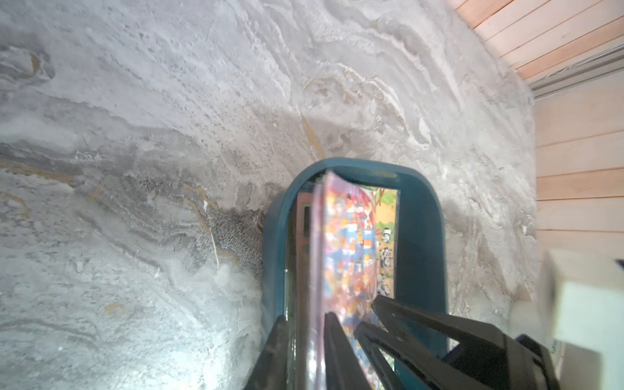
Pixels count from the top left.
Would the horizontal pixel coordinate of the centre be smaller than that of the storage box at (x=421, y=236)?
A: no
B: yes
Answer: B
Is the pixel column number of the storage box at (x=421, y=236) lower than that of the image's centre column?
A: no
B: yes
Answer: A
